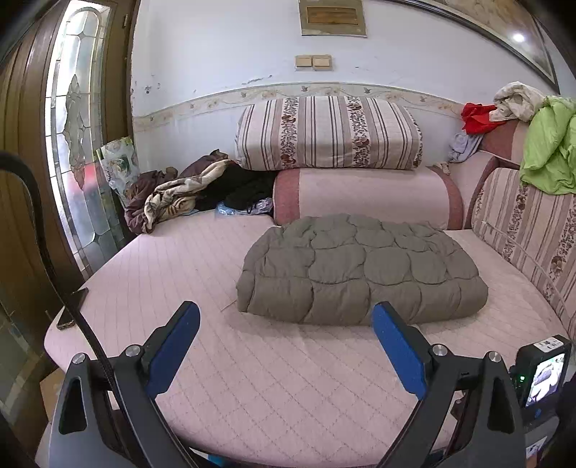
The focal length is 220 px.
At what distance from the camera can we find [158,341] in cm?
7.3

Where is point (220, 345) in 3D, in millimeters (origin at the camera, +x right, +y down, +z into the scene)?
(-116, 181, 345)

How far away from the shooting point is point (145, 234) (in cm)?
76.3

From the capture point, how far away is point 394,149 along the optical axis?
2.410 ft

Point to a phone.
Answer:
[79, 297]

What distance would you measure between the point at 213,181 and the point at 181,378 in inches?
32.93

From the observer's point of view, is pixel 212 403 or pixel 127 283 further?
pixel 127 283

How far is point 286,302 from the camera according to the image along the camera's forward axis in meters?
0.352

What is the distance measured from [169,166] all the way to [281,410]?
4.294ft

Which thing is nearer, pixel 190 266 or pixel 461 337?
pixel 461 337

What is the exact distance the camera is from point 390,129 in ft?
2.396

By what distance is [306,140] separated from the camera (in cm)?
78.2

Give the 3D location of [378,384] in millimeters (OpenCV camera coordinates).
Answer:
(137, 215, 261)

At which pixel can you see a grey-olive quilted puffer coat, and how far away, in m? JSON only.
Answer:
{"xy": [364, 268], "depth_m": 0.371}

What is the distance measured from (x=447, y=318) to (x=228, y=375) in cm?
41.6

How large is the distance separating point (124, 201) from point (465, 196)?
1.648m

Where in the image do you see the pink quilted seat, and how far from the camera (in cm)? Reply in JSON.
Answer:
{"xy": [252, 378], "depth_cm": 28.8}

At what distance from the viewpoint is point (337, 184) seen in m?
0.799

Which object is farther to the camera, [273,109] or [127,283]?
[273,109]

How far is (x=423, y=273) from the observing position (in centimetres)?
35.5
